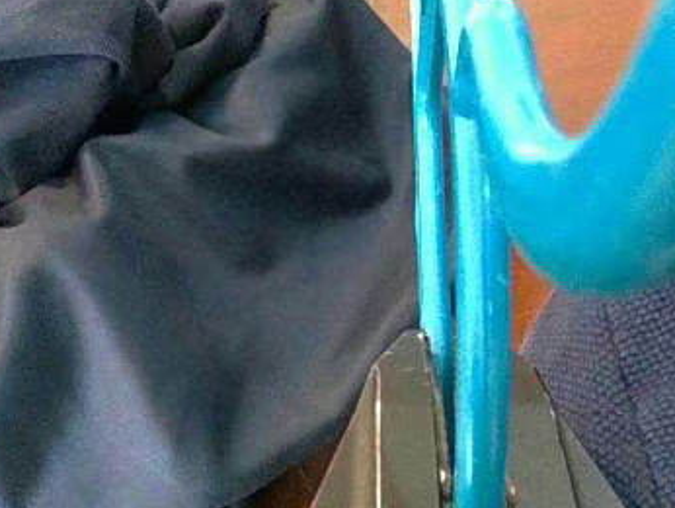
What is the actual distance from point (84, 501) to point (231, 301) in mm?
80

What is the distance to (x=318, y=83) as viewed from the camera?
34.1 cm

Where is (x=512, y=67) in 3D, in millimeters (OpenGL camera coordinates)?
(13, 14, -60)

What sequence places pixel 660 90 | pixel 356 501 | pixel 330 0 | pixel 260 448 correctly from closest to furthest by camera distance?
pixel 660 90 < pixel 356 501 < pixel 260 448 < pixel 330 0

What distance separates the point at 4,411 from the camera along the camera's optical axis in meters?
0.260

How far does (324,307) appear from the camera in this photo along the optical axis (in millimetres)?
290

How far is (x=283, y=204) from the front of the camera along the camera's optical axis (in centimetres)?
30.8

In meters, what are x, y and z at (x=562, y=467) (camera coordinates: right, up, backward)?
(0.022, -0.021, -0.076)

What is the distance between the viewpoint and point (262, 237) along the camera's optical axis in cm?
29.8

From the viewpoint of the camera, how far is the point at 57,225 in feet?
0.907

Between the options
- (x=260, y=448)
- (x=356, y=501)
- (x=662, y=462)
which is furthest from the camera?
(x=260, y=448)

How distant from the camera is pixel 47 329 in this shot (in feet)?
0.868

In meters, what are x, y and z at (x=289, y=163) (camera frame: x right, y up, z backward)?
(-0.019, 0.036, -0.311)

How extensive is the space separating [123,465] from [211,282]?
6.7cm

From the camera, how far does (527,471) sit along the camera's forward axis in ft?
0.245

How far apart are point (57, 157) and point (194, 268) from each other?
0.075 metres

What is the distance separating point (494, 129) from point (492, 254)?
1.1cm

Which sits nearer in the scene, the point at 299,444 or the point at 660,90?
the point at 660,90

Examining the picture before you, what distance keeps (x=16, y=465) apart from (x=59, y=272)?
64 mm

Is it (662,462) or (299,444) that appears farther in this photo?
(299,444)

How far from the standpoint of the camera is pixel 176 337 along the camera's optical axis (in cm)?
26.7

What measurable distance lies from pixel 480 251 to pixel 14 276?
9.31 inches

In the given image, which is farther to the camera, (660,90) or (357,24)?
(357,24)
